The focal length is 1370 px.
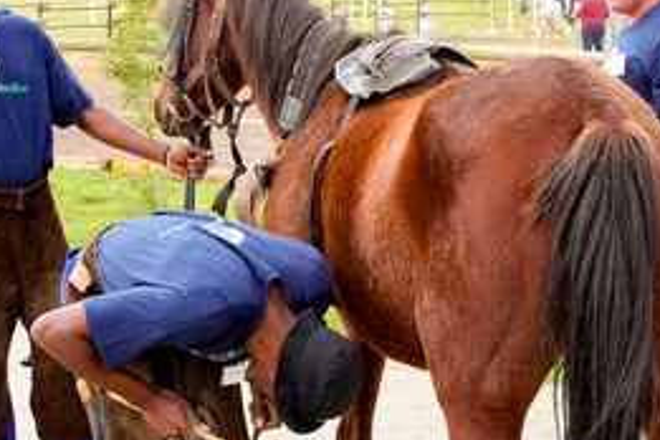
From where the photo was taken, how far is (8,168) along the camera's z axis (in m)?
4.64

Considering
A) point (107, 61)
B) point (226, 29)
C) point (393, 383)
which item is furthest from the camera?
point (107, 61)

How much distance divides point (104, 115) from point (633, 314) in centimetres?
265

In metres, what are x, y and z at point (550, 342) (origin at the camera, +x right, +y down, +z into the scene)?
(0.48, 0.27, 2.97)

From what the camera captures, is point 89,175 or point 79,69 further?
point 79,69

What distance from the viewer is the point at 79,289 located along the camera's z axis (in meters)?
3.39

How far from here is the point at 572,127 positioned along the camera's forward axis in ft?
10.0

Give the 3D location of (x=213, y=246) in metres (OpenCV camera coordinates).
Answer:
(-0.26, 0.06, 3.12)

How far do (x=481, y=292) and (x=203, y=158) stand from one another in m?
1.90

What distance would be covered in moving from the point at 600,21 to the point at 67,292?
2336 centimetres

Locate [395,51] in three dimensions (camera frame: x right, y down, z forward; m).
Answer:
(0.18, -0.46, 3.78)

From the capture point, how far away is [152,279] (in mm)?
3066

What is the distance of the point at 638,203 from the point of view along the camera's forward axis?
2.89m

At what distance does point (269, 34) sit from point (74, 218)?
569 centimetres

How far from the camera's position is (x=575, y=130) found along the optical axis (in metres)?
3.05

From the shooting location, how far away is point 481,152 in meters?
3.10

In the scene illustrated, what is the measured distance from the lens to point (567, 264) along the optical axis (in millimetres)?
2886

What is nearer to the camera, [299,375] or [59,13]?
[299,375]

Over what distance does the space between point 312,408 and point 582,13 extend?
23.7 meters

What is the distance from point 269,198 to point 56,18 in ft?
115

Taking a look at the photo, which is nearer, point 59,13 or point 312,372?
point 312,372

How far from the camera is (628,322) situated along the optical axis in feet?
9.34

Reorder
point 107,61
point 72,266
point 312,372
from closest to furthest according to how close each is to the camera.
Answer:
point 312,372, point 72,266, point 107,61
